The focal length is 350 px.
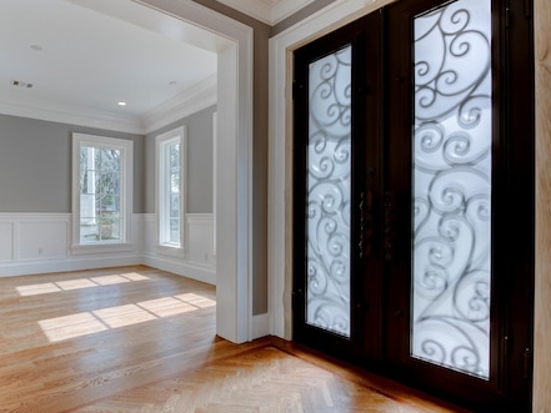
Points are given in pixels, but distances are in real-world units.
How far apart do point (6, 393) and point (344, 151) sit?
7.97ft

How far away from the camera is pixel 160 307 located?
346 centimetres

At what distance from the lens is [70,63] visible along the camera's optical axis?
12.6ft

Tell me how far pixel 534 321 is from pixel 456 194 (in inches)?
25.5

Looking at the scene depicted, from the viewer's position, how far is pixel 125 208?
6114 millimetres

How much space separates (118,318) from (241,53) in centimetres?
251

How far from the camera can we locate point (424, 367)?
6.59 ft

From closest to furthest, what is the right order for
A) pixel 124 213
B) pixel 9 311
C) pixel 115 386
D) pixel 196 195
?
pixel 115 386 < pixel 9 311 < pixel 196 195 < pixel 124 213

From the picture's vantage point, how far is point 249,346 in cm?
252

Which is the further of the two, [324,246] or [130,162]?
[130,162]

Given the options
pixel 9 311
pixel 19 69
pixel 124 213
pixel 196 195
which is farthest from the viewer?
pixel 124 213

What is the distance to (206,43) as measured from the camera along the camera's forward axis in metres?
2.56

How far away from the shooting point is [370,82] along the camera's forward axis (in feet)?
7.39

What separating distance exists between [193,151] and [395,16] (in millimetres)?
3631

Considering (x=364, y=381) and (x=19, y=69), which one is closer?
(x=364, y=381)

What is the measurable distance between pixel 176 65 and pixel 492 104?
3377mm

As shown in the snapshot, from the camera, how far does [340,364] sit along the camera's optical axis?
2.28m

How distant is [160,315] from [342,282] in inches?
71.7

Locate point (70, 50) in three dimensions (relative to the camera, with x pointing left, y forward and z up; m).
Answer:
(2.20, 3.52, 1.68)

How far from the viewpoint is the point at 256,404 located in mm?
1749

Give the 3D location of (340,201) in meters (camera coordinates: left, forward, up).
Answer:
(-0.41, 2.41, 0.03)

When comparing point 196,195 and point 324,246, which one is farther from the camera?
point 196,195

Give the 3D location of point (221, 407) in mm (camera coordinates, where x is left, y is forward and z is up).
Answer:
(274, 1701, -1006)
